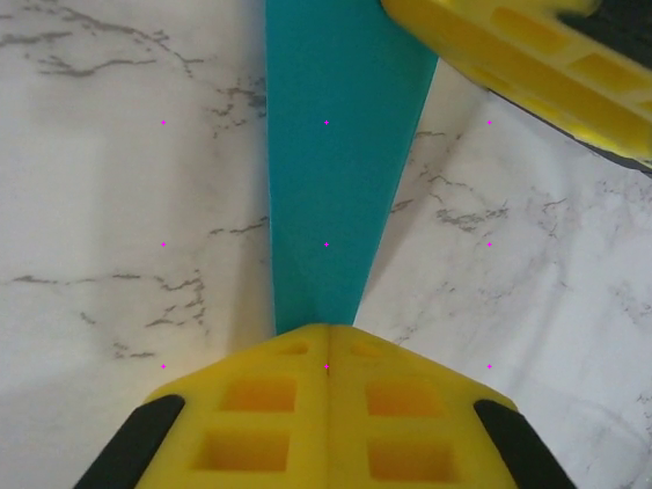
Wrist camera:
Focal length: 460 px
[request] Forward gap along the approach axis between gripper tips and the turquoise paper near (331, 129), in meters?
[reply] 0.014 m
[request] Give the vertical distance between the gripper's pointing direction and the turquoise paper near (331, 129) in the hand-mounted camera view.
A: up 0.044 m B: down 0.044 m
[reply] A
